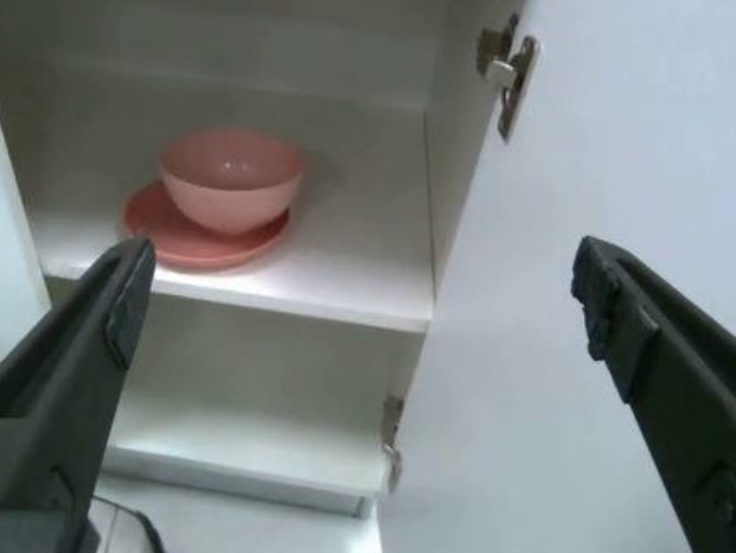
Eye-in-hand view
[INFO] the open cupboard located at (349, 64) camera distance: 85 cm.
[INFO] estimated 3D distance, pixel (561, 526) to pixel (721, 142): 18 cm.
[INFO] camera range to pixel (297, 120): 76 cm.
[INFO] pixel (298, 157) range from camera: 55 cm.
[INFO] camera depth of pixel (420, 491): 50 cm.
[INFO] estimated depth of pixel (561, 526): 27 cm.
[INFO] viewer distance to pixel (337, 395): 75 cm.
